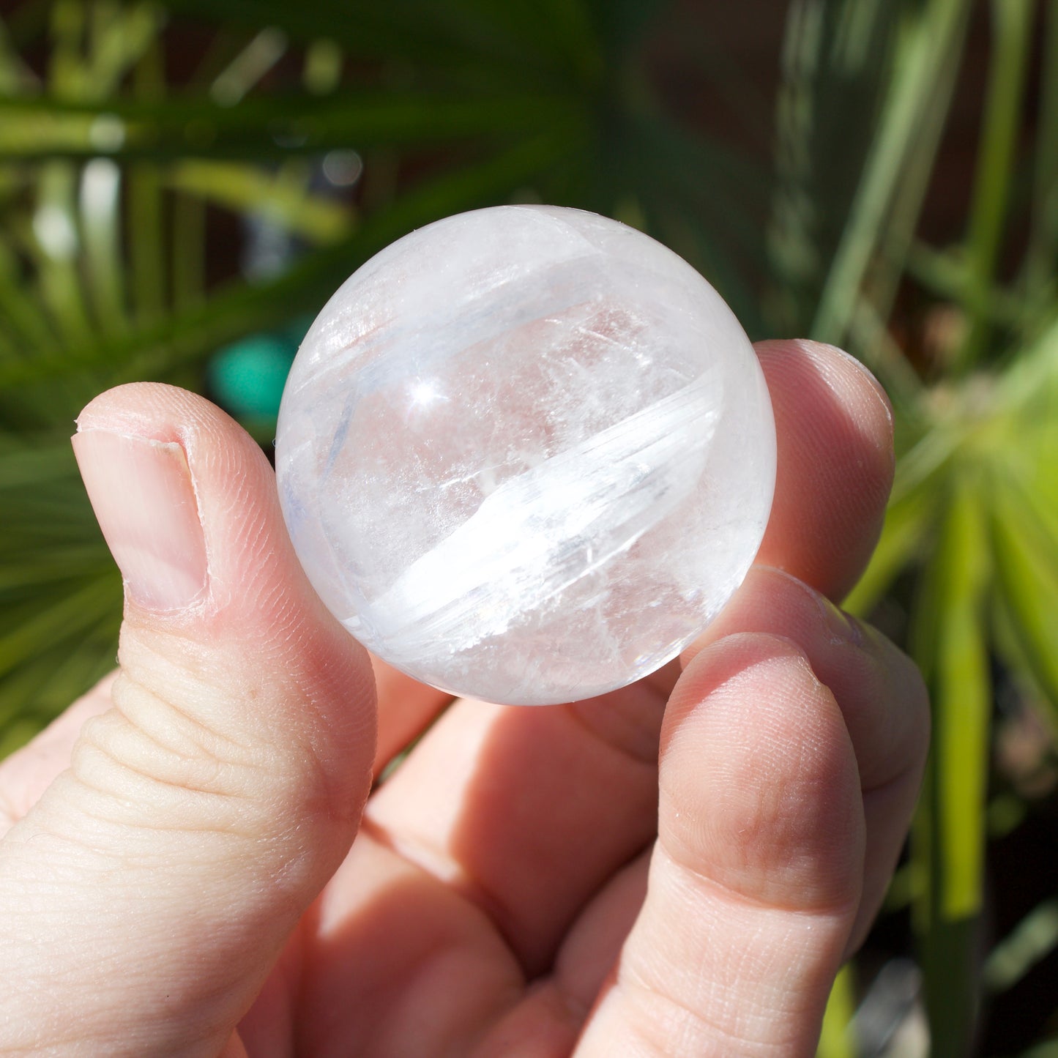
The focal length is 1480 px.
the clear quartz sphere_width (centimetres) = 4.3
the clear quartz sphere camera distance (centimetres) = 12.4
